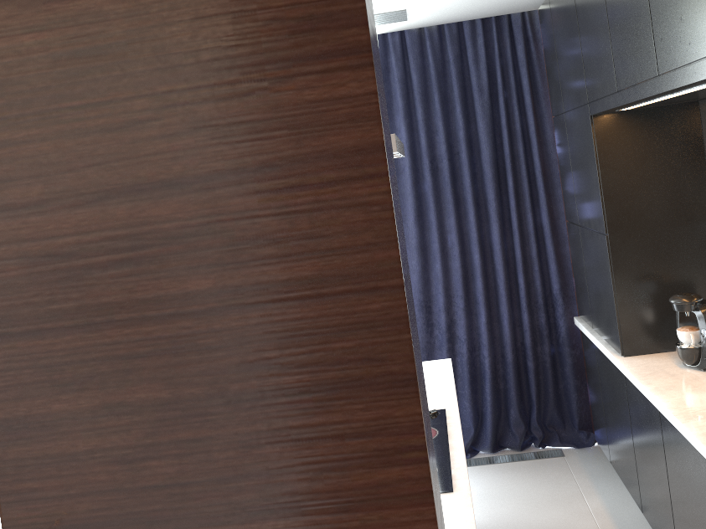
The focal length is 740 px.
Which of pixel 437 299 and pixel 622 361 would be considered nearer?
pixel 622 361

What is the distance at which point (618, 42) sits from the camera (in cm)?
264

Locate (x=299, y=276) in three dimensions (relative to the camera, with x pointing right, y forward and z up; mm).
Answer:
(-32, 453, -7)

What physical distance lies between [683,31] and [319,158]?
6.31ft

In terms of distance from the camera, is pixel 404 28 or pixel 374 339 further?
pixel 404 28

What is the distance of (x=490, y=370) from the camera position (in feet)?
14.5

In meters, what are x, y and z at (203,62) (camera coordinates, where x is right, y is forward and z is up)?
(-0.09, 0.44, 0.12)

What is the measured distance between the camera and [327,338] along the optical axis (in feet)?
1.49

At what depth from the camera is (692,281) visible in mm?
3316

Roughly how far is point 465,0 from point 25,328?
11.6ft

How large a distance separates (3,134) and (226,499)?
0.27 m

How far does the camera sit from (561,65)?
3705 millimetres

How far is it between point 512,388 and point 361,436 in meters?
4.11

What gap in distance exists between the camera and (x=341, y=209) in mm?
445

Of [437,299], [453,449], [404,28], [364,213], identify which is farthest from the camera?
[437,299]

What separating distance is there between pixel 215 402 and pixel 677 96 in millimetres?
2628

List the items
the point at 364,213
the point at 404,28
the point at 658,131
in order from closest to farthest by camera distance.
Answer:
1. the point at 364,213
2. the point at 658,131
3. the point at 404,28

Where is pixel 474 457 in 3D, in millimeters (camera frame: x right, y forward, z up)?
(720, 4491, -1134)

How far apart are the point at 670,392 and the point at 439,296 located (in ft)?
5.71

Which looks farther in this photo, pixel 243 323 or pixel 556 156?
pixel 556 156

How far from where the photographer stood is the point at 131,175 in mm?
455

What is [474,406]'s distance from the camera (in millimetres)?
4494

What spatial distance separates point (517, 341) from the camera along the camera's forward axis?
14.7ft
